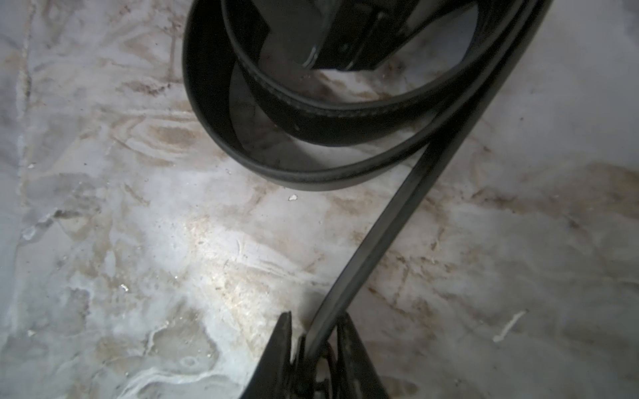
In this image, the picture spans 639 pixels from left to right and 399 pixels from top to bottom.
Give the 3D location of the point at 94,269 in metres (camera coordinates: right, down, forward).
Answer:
(-0.120, 0.036, 0.121)

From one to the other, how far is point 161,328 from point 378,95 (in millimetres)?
156

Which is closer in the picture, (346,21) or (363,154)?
(346,21)

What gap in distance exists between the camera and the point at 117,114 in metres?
0.13

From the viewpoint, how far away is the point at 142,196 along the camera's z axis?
121mm

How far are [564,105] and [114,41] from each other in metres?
0.24

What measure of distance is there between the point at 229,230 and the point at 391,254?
81 millimetres

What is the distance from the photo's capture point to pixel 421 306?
10.2cm

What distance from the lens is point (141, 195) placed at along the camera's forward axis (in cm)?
12.1

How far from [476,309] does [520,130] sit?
8.0 cm

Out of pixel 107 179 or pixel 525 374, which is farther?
pixel 107 179

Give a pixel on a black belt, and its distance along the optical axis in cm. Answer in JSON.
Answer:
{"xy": [311, 131], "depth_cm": 10.0}

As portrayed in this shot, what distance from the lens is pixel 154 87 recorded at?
0.412ft

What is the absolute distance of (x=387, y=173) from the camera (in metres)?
0.11

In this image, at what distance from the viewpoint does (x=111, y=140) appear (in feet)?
0.41

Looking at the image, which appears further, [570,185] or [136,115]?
[136,115]

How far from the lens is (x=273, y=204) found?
11.3cm

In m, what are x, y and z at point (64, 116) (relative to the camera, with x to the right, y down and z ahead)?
(-0.146, -0.045, 0.130)
